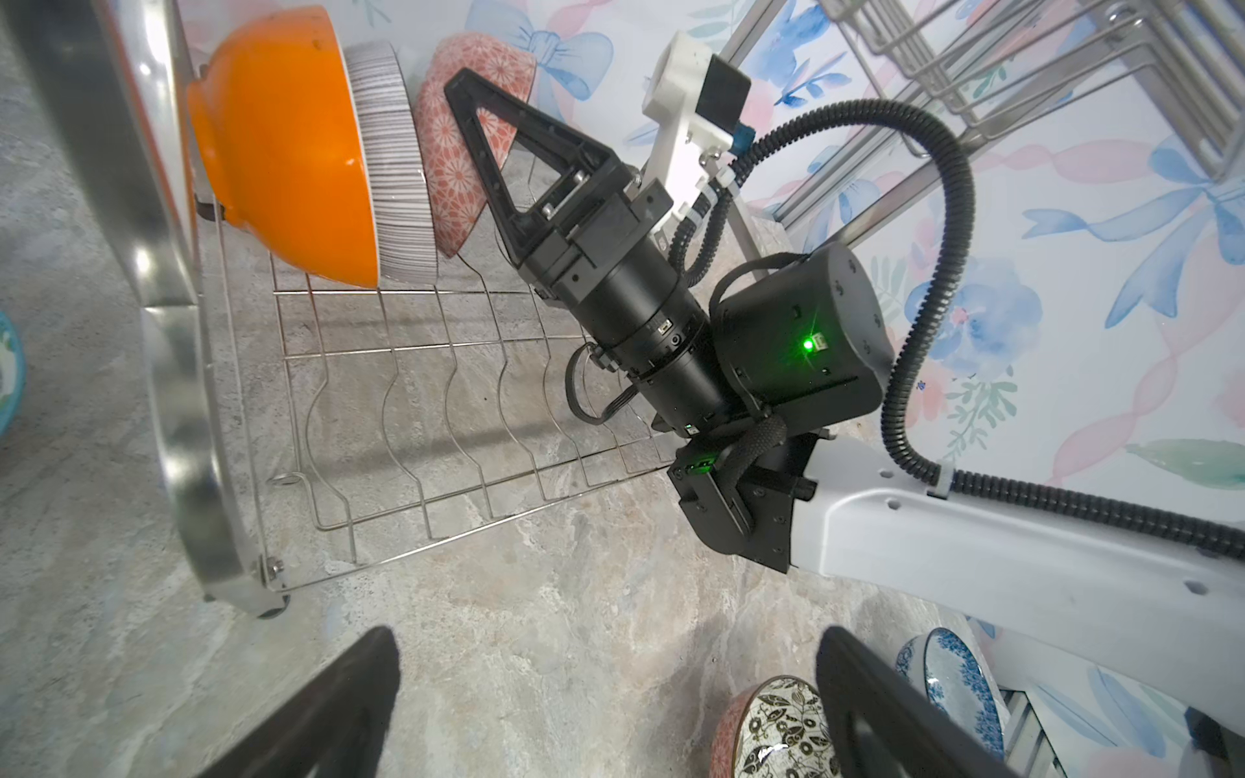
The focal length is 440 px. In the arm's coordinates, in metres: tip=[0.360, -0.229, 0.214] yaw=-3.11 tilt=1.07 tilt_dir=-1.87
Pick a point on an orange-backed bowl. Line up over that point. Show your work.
Orange-backed bowl: at (270, 106)
Spot straight below the gripper: (427, 660)
Offset right in the image ≈ -0.120 m
Offset up in the image ≈ 0.179 m
Image right, in the arm's axes = (cos(yaw), sin(yaw)) = (cos(-3.11), sin(-3.11)) = (-1.000, -0.032)
Image up, in the arm's axes = (-sin(yaw), cos(yaw)) = (0.032, -1.000)
Move = offset right × image right + offset up × image up = -0.120 × (-1.000, -0.032) + 0.179 × (0.032, -1.000) = (0.126, -0.175) m
Target = tip + move = (0.360, -0.229) + (0.126, -0.175) = (0.486, -0.404) m
Distance to move = √(0.126² + (-0.175)²) = 0.216 m
Already lined up (within 0.02 m)? 0.216 ≥ 0.02, so no
